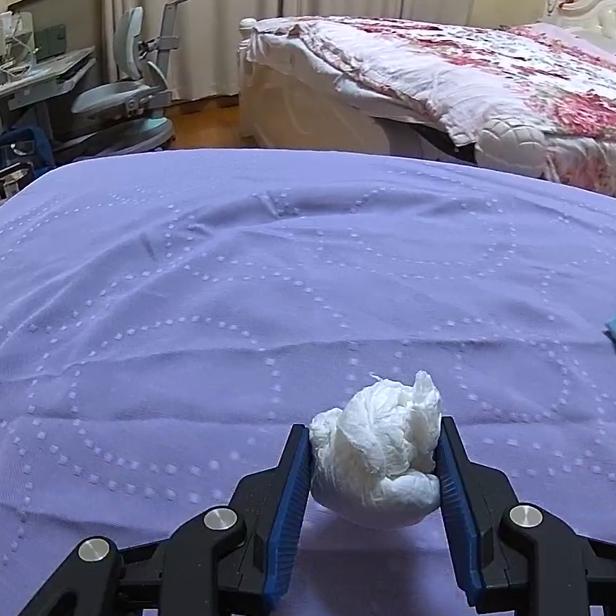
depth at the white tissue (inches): 3.8
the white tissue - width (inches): 1.2
